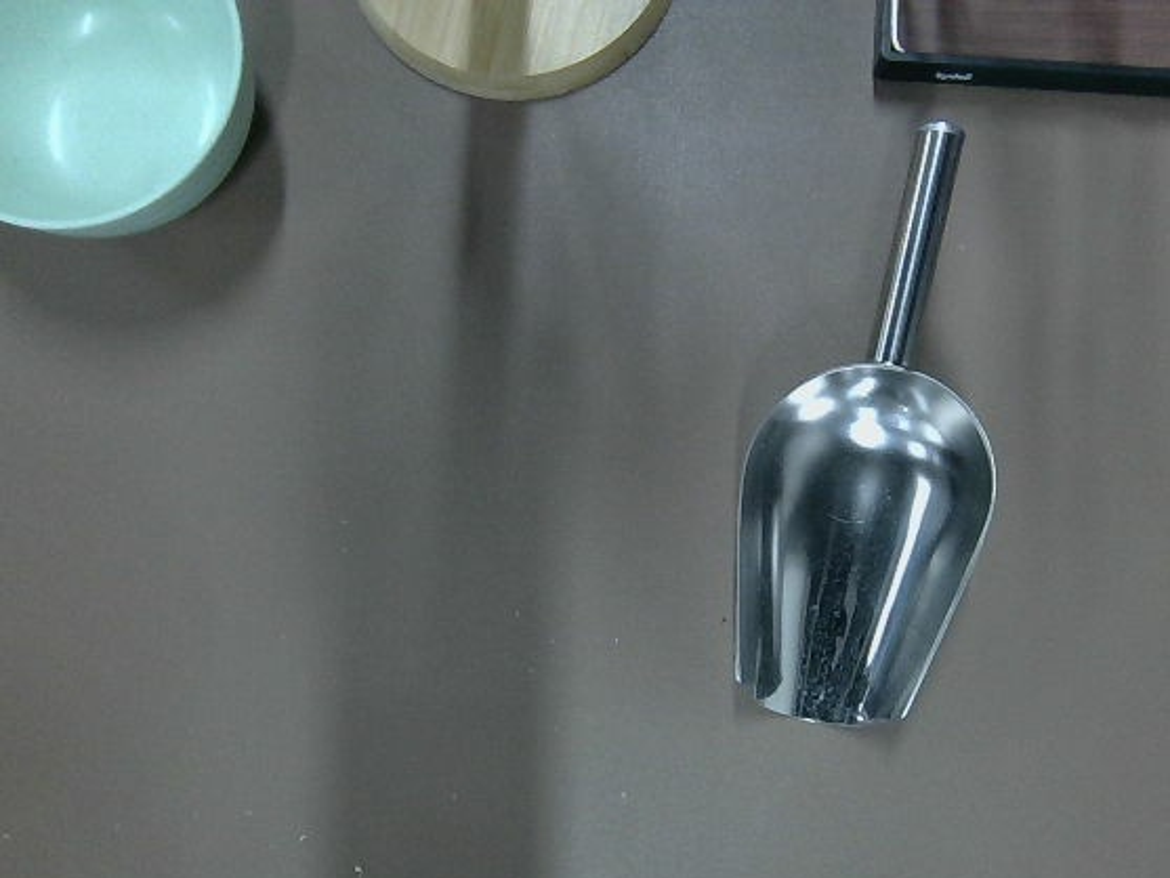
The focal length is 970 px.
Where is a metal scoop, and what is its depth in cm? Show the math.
Location: (870, 467)
Opposite edges: (809, 720), (957, 129)
Size in pixels = √((957 - 809)² + (720 - 129)²) = 609 px
Actual size ≈ 23.8 cm
Distance from the camera = focal length × actual size / size in pixels = 970 × 23.8 / 609 = 37.9 cm
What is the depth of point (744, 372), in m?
0.417
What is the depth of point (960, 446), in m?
0.371
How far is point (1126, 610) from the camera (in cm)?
41.1
